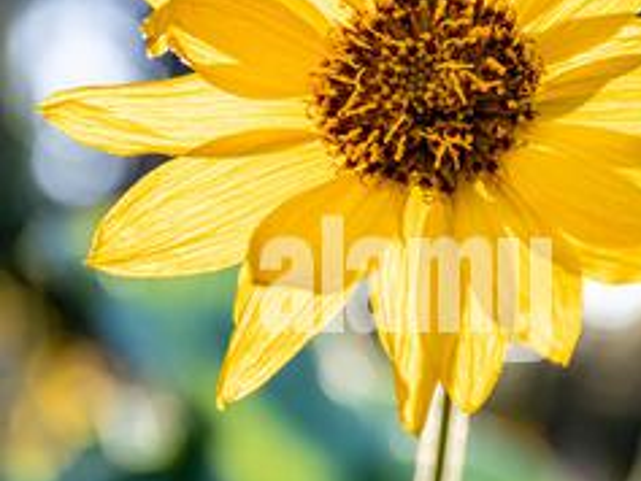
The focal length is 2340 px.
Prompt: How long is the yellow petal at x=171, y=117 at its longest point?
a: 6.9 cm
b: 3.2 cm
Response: b

